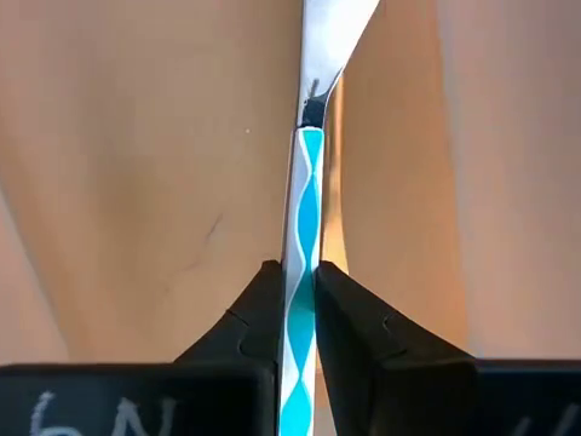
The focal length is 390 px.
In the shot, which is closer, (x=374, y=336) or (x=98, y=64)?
(x=374, y=336)

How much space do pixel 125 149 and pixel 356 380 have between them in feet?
0.368

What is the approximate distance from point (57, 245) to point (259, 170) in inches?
3.21

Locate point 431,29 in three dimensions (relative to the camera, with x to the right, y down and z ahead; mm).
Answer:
(50, -67, 142)

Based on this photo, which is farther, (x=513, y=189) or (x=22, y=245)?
(x=513, y=189)

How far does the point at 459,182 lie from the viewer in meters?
0.160

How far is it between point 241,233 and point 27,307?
8.9 cm

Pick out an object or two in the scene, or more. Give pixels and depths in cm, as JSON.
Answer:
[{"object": "teal-and-white utensil", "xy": [300, 193], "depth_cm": 10.4}]

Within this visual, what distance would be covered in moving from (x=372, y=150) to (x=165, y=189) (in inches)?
3.17

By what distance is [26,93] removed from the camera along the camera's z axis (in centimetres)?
13.0

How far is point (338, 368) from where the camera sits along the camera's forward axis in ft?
0.278

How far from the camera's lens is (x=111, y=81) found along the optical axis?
0.438 ft

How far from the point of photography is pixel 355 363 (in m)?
0.075

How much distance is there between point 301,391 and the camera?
0.105m

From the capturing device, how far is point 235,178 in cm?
14.9

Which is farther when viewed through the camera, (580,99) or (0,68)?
(580,99)

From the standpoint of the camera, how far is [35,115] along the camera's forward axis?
0.132m

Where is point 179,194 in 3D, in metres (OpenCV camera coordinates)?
(-0.042, -0.009, 0.147)
